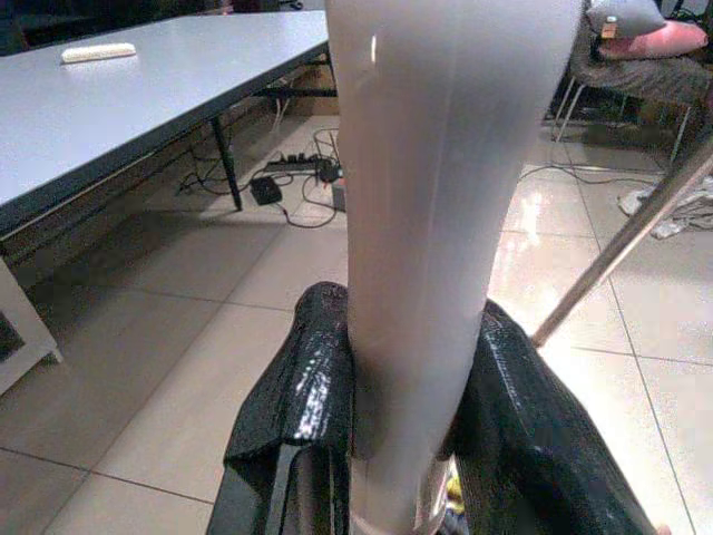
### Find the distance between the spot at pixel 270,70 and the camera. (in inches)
24.8 inches.

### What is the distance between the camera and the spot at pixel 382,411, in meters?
0.071 meters.

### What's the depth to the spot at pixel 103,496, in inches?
32.2 inches.

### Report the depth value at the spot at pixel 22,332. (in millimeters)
1007 millimeters.

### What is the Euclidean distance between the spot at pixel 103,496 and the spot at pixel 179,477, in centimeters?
13.5 centimeters.

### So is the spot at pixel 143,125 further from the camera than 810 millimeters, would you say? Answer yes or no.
No.

